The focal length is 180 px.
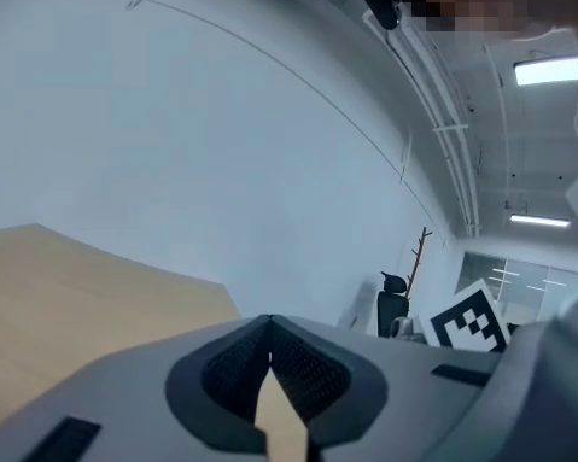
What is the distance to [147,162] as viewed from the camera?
62.7 centimetres

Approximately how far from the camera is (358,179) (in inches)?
54.09

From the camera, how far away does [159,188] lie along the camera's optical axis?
0.675 m

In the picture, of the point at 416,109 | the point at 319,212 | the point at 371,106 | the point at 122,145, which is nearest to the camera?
the point at 122,145

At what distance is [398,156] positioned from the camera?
67.48 inches

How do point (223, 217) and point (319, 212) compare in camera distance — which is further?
point (319, 212)

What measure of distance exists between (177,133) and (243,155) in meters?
0.335

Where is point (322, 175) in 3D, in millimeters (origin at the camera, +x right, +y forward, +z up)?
(225, 1164, 362)

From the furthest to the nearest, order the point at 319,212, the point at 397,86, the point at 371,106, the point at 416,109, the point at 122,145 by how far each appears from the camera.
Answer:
the point at 416,109 → the point at 397,86 → the point at 371,106 → the point at 319,212 → the point at 122,145

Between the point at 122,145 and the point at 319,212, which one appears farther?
the point at 319,212

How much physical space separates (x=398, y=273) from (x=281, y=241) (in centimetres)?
169.7

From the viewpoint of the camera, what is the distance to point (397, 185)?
1.734m

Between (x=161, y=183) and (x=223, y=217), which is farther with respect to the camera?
(x=223, y=217)

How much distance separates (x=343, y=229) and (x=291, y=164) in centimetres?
62.2

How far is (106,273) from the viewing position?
17.64 inches

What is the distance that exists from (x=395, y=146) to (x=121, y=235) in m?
2.289

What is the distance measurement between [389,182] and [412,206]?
2.117 feet

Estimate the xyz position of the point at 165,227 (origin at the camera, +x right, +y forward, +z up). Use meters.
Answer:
(-0.554, 0.714, 0.013)

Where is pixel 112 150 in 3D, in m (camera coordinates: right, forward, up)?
(-0.745, 0.528, 0.348)

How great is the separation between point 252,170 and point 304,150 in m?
0.374

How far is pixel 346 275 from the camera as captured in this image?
1.438 meters

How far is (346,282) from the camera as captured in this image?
1.455m

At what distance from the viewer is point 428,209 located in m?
2.363
